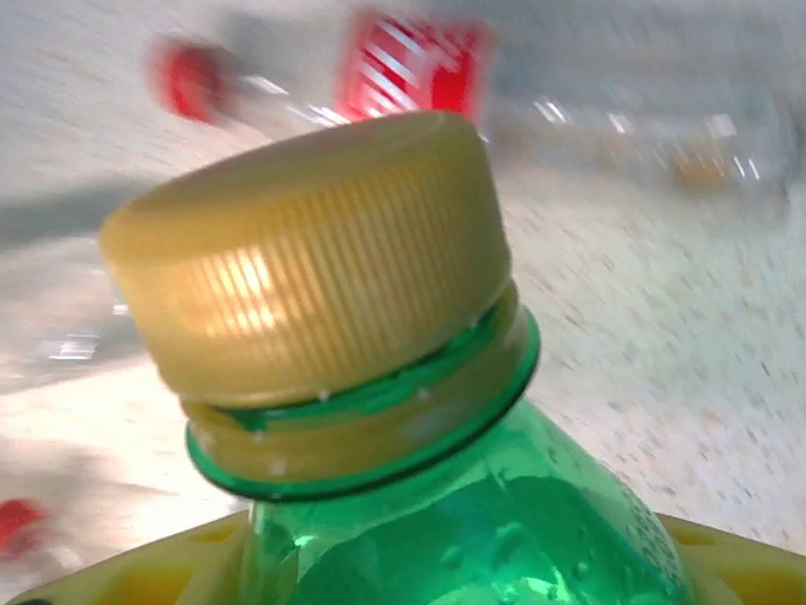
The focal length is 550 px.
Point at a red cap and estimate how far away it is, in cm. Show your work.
Position in the image: (187, 66)
Edge pixels: (157, 81), (222, 81)
Size in the image = 222 - 157 = 65 px
Actual size ≈ 2.4 cm
Distance from the camera = focal length × actual size / size in the image = 550 × 2.4 / 65 = 20.3 cm
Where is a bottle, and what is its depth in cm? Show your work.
Position in the image: (665, 106)
Edge pixels: (157, 81), (804, 112)
Size in the image = √((804 - 157)² + (112 - 81)²) = 648 px
Actual size ≈ 26.4 cm
Distance from the camera = focal length × actual size / size in the image = 550 × 26.4 / 648 = 22.4 cm
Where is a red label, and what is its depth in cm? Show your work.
Position in the image: (408, 64)
Edge pixels: (346, 63), (481, 78)
Size in the image = √((481 - 346)² + (78 - 63)²) = 136 px
Actual size ≈ 4.6 cm
Distance from the camera = focal length × actual size / size in the image = 550 × 4.6 / 136 = 18.6 cm
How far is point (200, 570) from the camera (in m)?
0.069
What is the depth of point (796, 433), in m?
0.238
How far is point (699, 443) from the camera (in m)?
0.242
